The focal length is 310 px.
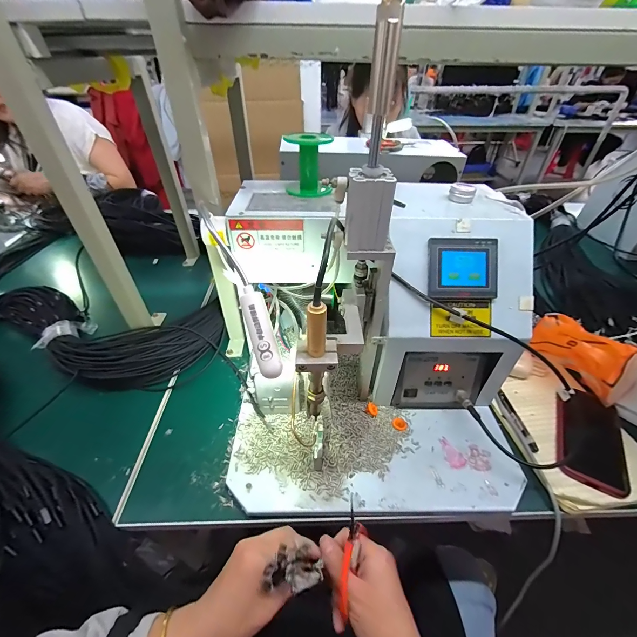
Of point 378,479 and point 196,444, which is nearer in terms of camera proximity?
point 378,479

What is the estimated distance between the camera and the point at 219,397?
0.517 m

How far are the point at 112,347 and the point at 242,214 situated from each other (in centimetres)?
34.8

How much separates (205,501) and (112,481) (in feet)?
0.436

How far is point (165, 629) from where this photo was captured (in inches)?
10.71

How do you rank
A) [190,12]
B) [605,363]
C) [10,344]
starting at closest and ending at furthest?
[190,12]
[605,363]
[10,344]

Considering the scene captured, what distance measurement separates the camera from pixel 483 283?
394mm

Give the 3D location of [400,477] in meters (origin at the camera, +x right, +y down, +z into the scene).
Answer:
(0.110, 0.212, 0.411)

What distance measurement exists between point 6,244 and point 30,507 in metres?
0.928

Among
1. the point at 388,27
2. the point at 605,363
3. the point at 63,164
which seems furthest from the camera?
the point at 605,363

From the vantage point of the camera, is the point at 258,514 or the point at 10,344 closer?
the point at 258,514

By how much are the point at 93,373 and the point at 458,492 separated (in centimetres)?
57.5

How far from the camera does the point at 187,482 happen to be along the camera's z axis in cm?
41.7

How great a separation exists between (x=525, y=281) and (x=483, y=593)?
1.758 ft

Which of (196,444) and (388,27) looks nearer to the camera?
(388,27)

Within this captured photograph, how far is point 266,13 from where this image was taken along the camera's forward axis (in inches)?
13.62

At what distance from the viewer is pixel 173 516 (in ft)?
1.274

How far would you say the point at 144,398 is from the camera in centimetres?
51.6

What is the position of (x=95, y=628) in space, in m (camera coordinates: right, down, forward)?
(-0.200, 0.278, 0.277)

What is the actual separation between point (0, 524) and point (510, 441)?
0.660 meters

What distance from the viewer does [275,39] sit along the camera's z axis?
354 millimetres

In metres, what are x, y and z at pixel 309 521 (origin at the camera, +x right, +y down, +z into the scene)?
(-0.011, 0.246, 0.375)

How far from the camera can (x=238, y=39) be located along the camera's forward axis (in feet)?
1.186
